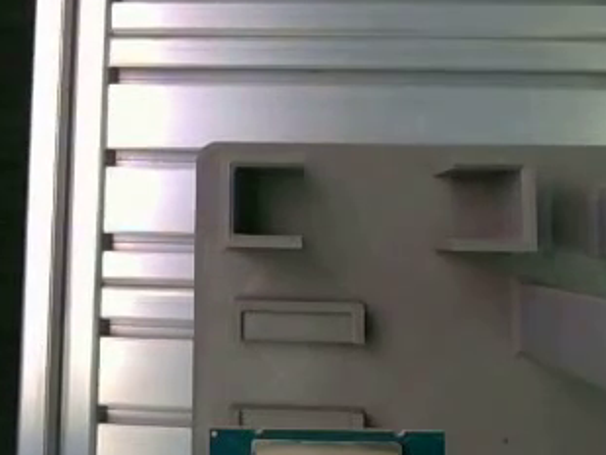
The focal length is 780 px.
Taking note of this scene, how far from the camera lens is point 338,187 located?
0.358m

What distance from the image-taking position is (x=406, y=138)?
14.36 inches

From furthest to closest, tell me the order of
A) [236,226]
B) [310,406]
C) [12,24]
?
[12,24] > [310,406] > [236,226]

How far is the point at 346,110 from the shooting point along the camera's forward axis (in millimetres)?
364

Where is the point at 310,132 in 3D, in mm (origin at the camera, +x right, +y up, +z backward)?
(3, 45, -363)

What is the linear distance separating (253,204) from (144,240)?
0.055 meters

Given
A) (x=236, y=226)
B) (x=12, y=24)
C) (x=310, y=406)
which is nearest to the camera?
(x=236, y=226)

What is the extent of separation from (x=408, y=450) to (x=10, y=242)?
1.129m

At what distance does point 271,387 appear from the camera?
1.163ft

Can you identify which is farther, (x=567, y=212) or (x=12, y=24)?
(x=12, y=24)

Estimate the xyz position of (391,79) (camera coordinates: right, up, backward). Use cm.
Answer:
(4.1, 6.9, -36.5)

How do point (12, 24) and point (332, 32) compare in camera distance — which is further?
point (12, 24)

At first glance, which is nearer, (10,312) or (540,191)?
(540,191)

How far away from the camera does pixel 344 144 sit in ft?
1.177

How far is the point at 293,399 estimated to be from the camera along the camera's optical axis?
35.4 cm

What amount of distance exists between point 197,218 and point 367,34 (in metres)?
0.118

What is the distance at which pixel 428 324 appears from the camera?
0.358 metres

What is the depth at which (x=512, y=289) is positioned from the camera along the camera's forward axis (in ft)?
1.181

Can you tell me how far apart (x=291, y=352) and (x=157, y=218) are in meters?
0.086

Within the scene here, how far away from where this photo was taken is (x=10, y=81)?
1.176 metres

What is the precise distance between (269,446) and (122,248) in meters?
0.228

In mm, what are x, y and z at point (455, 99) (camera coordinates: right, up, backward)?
(70, 60, -366)

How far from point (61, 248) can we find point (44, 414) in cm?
7.7
